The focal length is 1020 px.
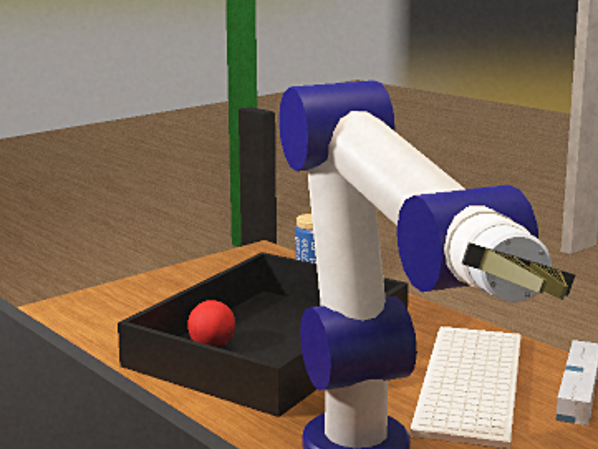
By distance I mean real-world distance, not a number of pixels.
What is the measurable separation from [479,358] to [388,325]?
1.252ft

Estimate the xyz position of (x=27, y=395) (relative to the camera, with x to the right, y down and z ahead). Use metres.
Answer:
(-0.343, 0.216, 1.272)

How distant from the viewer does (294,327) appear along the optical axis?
1.75m

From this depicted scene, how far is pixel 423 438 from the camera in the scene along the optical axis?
139.7 cm

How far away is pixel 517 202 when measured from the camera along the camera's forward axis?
110.3cm

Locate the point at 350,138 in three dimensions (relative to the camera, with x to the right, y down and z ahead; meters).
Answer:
(0.061, -0.102, 1.216)

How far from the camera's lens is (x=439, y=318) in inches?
70.57

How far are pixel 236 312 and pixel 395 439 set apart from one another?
1.816 feet

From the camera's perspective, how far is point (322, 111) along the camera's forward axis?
123.0cm

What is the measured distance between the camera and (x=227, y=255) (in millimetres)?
2108

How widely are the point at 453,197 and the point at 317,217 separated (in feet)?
0.75

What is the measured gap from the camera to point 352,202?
1.25 m

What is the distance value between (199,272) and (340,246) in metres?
0.80

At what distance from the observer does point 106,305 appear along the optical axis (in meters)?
1.84

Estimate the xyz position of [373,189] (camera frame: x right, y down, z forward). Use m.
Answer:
(0.085, -0.040, 1.182)

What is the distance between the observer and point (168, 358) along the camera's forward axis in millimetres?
1538
